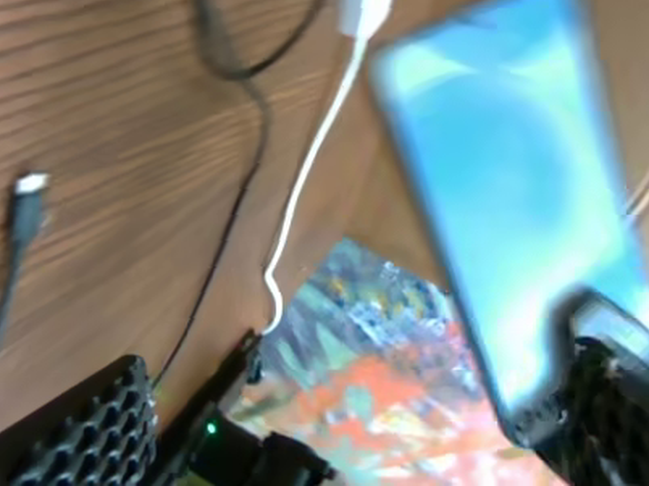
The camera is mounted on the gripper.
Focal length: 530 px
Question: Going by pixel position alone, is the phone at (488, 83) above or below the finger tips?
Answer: above

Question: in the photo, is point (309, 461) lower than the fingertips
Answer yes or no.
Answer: yes

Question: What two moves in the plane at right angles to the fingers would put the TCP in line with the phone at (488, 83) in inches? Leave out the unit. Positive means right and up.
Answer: (2, 1)

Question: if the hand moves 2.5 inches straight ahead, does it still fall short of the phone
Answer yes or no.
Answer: yes

